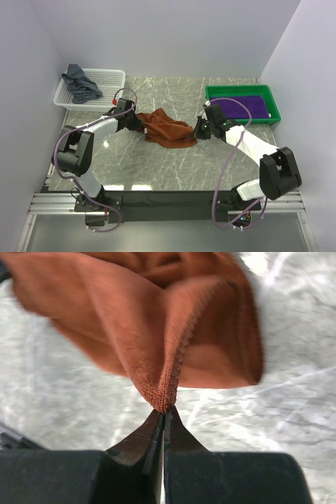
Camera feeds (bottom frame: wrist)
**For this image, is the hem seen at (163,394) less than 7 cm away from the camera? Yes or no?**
no

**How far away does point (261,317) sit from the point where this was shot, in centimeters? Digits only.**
18.3

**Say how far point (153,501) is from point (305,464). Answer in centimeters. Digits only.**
18.6

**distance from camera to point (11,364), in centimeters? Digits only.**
43.3

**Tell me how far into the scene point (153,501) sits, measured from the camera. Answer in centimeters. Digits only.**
7.0

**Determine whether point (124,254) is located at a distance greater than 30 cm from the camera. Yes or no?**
no

